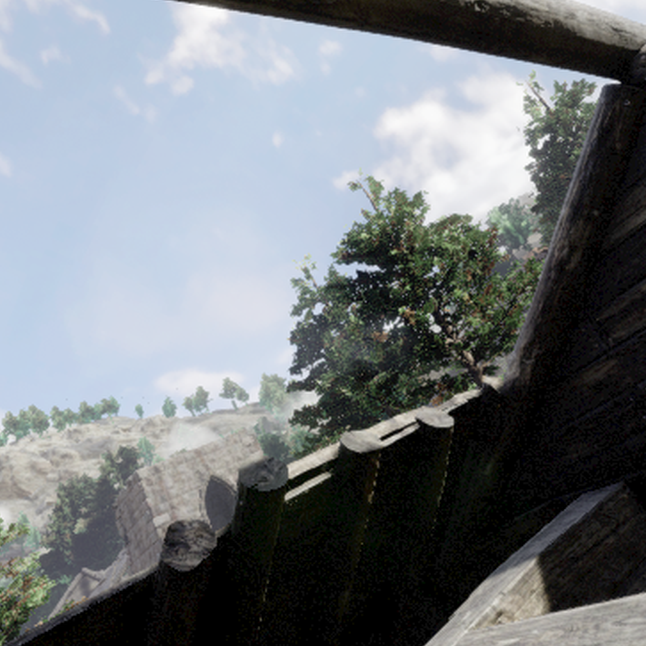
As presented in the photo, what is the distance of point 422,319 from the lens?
10285 millimetres

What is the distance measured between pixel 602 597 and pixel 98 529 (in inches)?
2488

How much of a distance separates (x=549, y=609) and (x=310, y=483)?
4.99 ft

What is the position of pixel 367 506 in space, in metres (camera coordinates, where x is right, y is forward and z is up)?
(0.32, 4.18, -1.23)

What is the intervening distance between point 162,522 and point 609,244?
81.1 ft

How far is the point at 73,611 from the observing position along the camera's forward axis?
292 centimetres

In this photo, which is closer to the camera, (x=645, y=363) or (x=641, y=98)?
(x=641, y=98)

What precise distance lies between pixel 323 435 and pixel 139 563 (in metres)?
12.1

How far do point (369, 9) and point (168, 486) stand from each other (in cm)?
2639

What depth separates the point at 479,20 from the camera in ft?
9.57

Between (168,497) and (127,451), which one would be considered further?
(127,451)

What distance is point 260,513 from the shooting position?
10.6 feet

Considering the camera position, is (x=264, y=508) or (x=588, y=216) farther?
(x=588, y=216)

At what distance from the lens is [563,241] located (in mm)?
4452

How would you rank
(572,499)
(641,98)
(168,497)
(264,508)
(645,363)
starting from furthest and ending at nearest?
1. (168,497)
2. (572,499)
3. (645,363)
4. (641,98)
5. (264,508)

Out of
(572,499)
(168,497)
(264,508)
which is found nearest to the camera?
(264,508)

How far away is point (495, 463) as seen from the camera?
5.27 m

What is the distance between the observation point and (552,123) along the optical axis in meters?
18.1

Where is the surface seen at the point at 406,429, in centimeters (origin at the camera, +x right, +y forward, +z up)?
(65, 454, -78)

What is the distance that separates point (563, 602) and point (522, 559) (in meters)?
0.29

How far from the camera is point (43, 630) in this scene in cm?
282

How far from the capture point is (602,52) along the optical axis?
365 cm

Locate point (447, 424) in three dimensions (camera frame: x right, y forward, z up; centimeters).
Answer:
(97, 454, -75)
